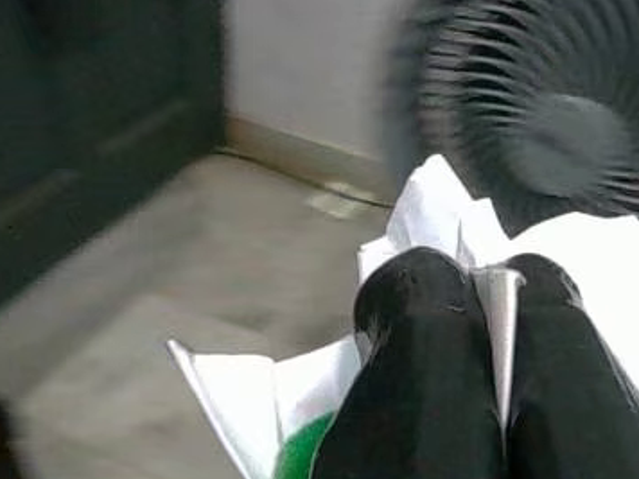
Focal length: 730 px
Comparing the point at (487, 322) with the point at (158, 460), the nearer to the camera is the point at (487, 322).
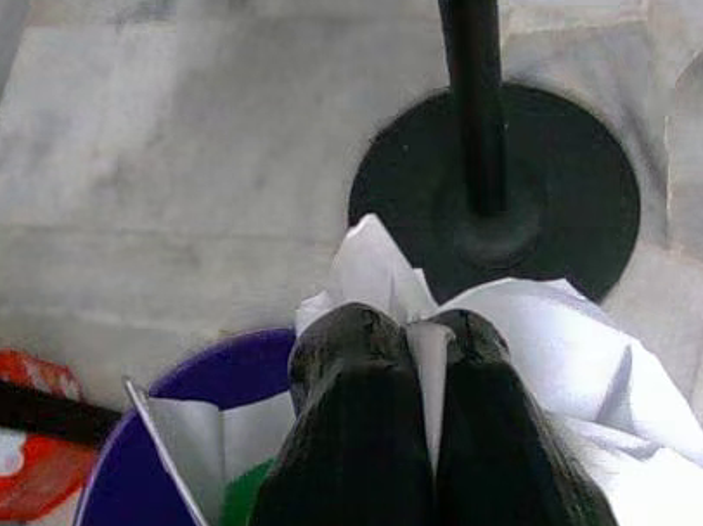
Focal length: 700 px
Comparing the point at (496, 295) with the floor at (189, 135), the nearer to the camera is the point at (496, 295).
